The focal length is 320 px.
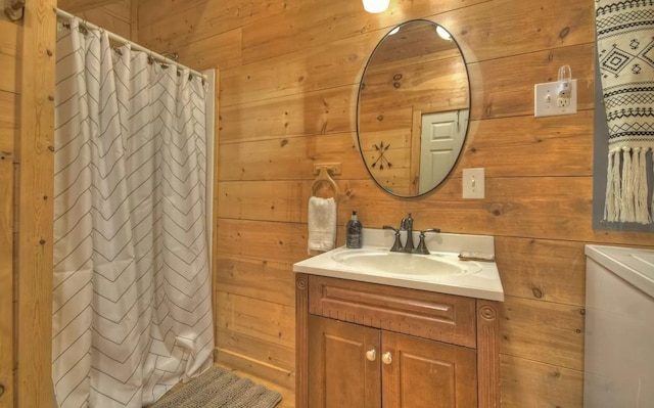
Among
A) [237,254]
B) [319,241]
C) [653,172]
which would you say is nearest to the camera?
[653,172]

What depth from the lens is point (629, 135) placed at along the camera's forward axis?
953mm

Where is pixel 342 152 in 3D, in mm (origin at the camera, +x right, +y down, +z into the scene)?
(78, -251, 1549)

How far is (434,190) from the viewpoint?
1.35 meters

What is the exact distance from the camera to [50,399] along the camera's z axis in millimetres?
1137

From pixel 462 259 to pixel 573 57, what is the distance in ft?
2.71

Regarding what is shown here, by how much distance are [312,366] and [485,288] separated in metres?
0.63

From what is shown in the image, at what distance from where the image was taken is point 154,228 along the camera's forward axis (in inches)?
67.2

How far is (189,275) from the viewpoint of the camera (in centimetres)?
175

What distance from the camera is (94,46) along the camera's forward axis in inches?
53.7

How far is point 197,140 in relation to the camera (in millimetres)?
1831

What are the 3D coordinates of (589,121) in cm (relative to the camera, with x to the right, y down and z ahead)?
(92, -29, 111)

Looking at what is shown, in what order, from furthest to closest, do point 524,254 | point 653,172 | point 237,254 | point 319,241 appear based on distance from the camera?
point 237,254
point 319,241
point 524,254
point 653,172

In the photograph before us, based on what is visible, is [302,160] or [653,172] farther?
[302,160]

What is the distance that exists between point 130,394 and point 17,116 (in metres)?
1.24

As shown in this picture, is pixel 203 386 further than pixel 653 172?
Yes

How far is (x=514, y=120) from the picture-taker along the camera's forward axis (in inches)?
47.8

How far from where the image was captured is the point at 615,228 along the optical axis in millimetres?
1078

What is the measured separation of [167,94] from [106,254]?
87 cm

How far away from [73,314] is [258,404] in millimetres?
911

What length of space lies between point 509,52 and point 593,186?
58cm

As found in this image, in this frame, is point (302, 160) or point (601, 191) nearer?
point (601, 191)

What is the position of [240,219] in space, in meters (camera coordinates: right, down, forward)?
(-0.51, 0.09, 1.85)
